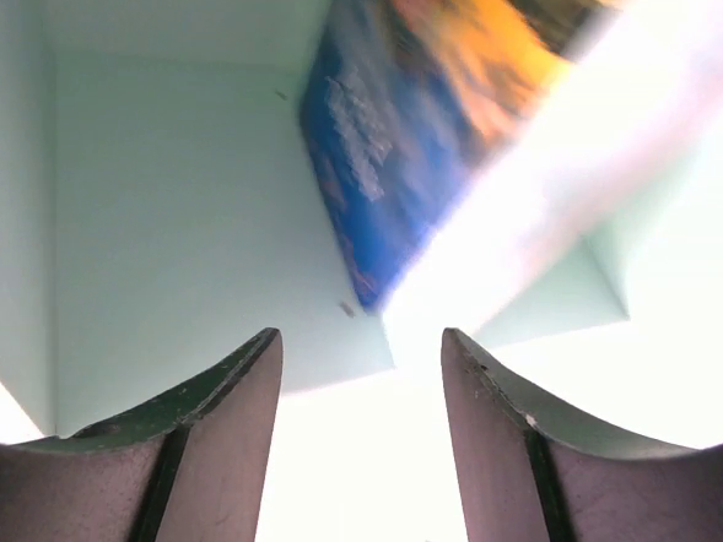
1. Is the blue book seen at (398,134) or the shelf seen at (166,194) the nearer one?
the blue book
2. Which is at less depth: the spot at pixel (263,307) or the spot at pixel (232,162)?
the spot at pixel (263,307)
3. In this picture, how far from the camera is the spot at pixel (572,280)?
32.1 centimetres
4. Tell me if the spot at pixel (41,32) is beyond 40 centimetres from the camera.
no
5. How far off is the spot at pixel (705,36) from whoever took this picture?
10.0 centimetres
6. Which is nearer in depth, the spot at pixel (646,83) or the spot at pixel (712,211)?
the spot at pixel (646,83)
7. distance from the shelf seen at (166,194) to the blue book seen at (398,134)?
12.6 centimetres
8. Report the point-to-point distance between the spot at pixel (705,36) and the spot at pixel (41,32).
29.7 centimetres
